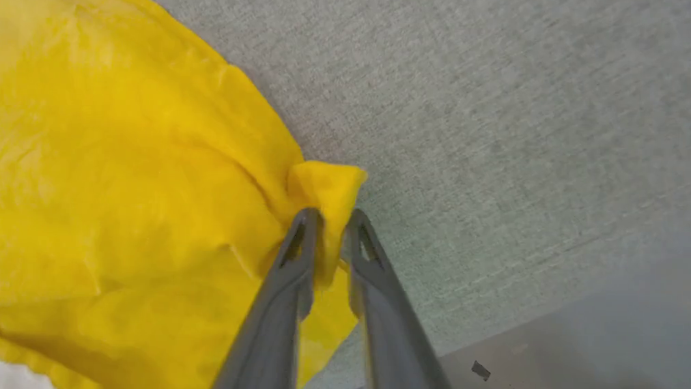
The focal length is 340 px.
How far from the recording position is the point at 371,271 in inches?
2.90

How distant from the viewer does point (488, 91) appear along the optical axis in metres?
0.102

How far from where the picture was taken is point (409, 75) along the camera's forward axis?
0.343 ft

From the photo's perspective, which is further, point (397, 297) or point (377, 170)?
point (377, 170)

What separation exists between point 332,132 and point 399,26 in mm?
39

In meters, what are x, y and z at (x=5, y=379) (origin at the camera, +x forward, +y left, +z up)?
(0.106, 0.115, -0.063)

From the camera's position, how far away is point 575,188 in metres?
0.102

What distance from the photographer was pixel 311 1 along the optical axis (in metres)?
0.108

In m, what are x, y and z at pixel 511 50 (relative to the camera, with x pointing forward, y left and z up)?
(0.100, -0.050, 0.043)

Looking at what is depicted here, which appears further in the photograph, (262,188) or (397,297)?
(262,188)

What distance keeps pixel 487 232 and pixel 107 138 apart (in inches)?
4.73

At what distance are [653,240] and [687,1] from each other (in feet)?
0.233

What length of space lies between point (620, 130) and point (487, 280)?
59mm

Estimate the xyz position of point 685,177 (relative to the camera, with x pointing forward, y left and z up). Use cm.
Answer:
(9.8, -9.9, 0.5)

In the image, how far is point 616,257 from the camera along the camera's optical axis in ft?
0.343

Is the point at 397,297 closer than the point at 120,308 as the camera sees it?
Yes

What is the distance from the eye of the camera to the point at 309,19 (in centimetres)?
10.8

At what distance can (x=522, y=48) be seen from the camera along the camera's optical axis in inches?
3.94

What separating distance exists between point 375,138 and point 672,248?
9.4 cm

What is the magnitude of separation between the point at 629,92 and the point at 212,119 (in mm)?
122

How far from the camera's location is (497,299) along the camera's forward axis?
4.30 inches
